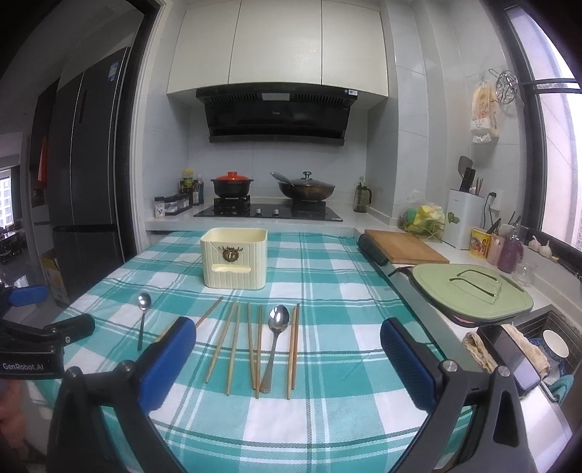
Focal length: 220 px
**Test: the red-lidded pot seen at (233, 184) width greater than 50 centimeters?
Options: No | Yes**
No

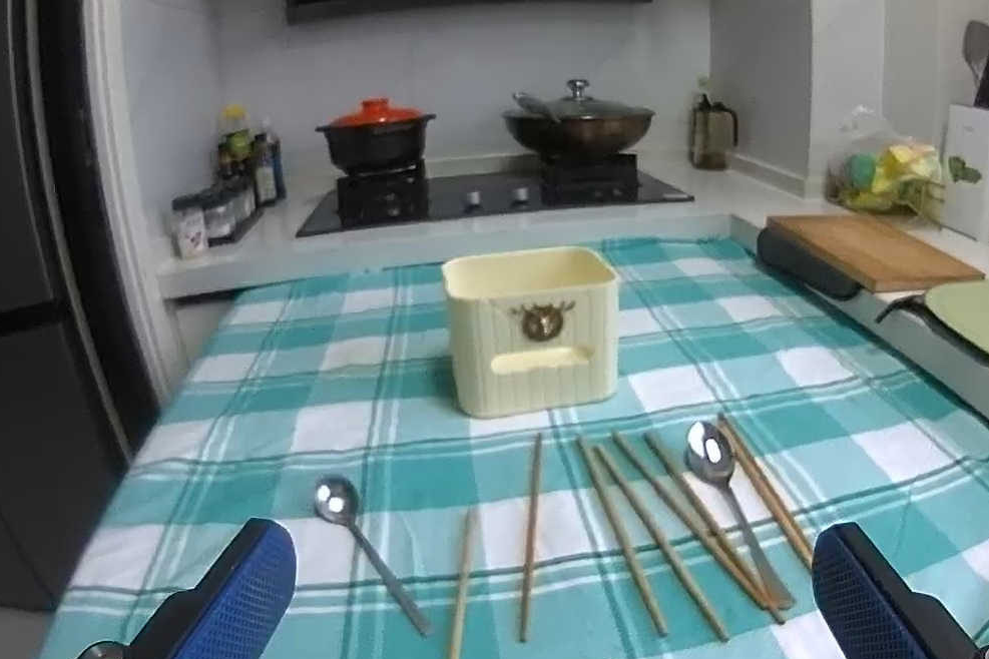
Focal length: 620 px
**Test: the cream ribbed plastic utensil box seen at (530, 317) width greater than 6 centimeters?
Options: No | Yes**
Yes

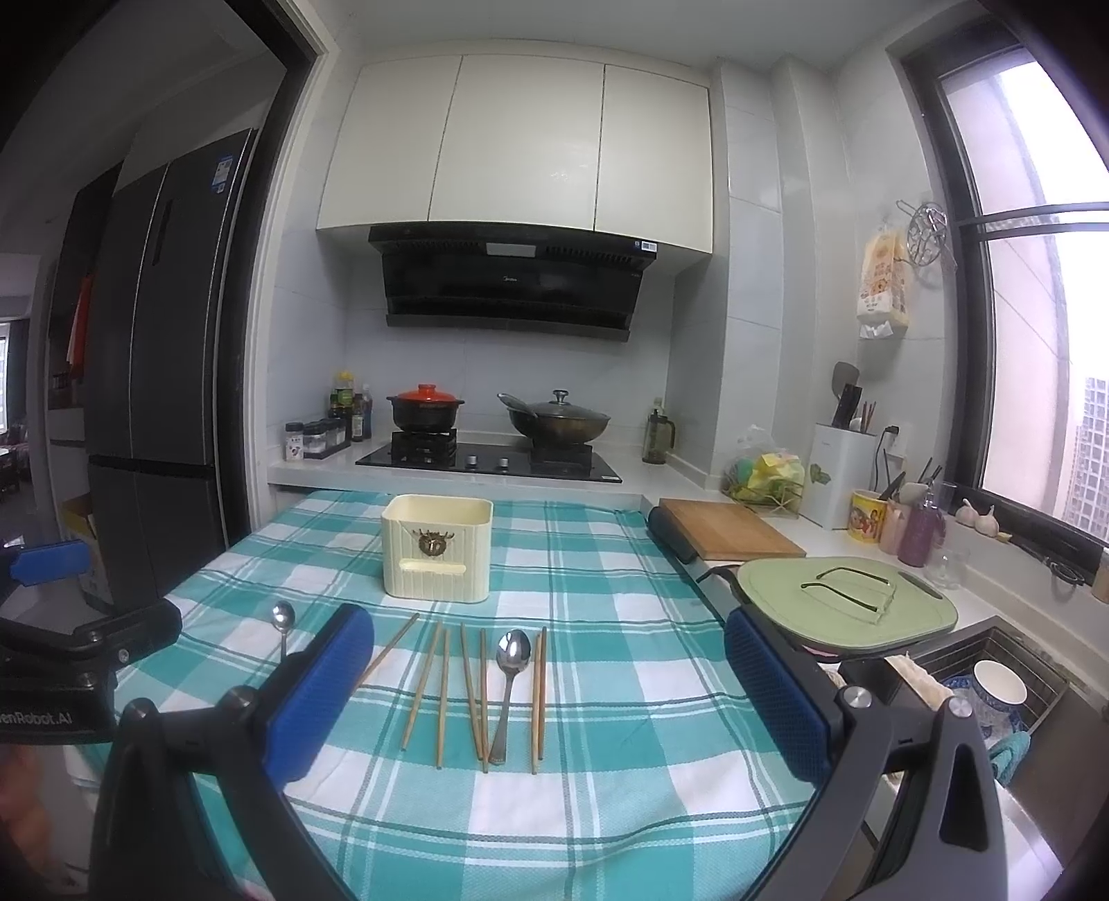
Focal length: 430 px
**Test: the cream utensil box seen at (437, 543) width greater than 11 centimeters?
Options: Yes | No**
Yes

